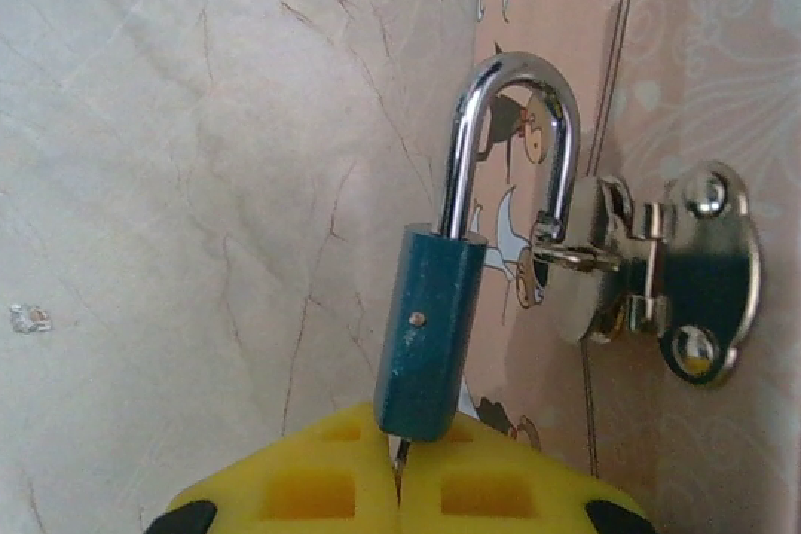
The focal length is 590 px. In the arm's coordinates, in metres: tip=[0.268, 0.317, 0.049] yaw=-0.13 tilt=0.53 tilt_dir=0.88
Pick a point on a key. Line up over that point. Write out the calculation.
Key: pixel (401, 451)
Where the gripper would land: (348, 376)
Offset right in the picture ≈ -0.005 m (as if seen from straight overhead; perspective puts the point's pixel right of the landing spot)
Offset up in the picture ≈ 0.004 m
Picture right, in the arm's axes = (cos(yaw), sin(yaw)) = (cos(-0.13), sin(-0.13)) = (0.992, -0.130)
Picture up, in the arm's axes = (-sin(yaw), cos(yaw)) = (0.130, 0.992)
Move = offset right * picture right + offset up * picture up = -0.005 * (0.992, -0.130) + 0.004 * (0.130, 0.992) = (-0.004, 0.005) m
Target = tip + move = (0.268, 0.317) + (-0.004, 0.005) = (0.264, 0.322) m
Distance to move = sqrt((-0.004)^2 + 0.005^2) = 0.006 m
Lined up before moving (within 0.02 m)? 0.006 < 0.02, so yes
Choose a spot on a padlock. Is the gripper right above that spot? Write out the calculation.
Padlock: pixel (430, 336)
Where the gripper would land: (348, 376)
Offset right in the picture ≈ -0.003 m
Offset up in the picture ≈ 0.021 m
Picture right, in the arm's axes = (cos(yaw), sin(yaw)) = (cos(-0.13), sin(-0.13)) = (0.992, -0.130)
Picture up, in the arm's axes = (-sin(yaw), cos(yaw)) = (0.130, 0.992)
Move = offset right * picture right + offset up * picture up = -0.003 * (0.992, -0.130) + 0.021 * (0.130, 0.992) = (0.000, 0.021) m
Target = tip + move = (0.268, 0.317) + (0.000, 0.021) = (0.268, 0.338) m
Distance to move = sqrt(0.000^2 + 0.021^2) = 0.021 m
Lined up (within 0.02 m)? 0.021 >= 0.02, so no
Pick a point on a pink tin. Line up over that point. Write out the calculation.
Pink tin: pixel (694, 40)
Where the gripper would land: (348, 376)
Offset right in the picture ≈ 0.022 m
Offset up in the picture ≈ 0.054 m
Picture right, in the arm's axes = (cos(yaw), sin(yaw)) = (cos(-0.13), sin(-0.13)) = (0.992, -0.130)
Picture up, in the arm's axes = (-sin(yaw), cos(yaw)) = (0.130, 0.992)
Move = offset right * picture right + offset up * picture up = 0.022 * (0.992, -0.130) + 0.054 * (0.130, 0.992) = (0.029, 0.051) m
Target = tip + move = (0.268, 0.317) + (0.029, 0.051) = (0.297, 0.368) m
Distance to move = sqrt(0.029^2 + 0.051^2) = 0.059 m
Lined up before moving (within 0.02 m)? 0.059 >= 0.02, so no
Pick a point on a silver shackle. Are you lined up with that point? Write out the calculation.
Silver shackle: pixel (516, 76)
Where the gripper would land: (348, 376)
Offset right in the picture ≈ 0.009 m
Offset up in the picture ≈ 0.053 m
Picture right, in the arm's axes = (cos(yaw), sin(yaw)) = (cos(-0.13), sin(-0.13)) = (0.992, -0.130)
Picture up, in the arm's axes = (-sin(yaw), cos(yaw)) = (0.130, 0.992)
Move = offset right * picture right + offset up * picture up = 0.009 * (0.992, -0.130) + 0.053 * (0.130, 0.992) = (0.016, 0.051) m
Target = tip + move = (0.268, 0.317) + (0.016, 0.051) = (0.284, 0.368) m
Distance to move = sqrt(0.016^2 + 0.051^2) = 0.053 m
Lined up (within 0.02 m)? 0.053 >= 0.02, so no
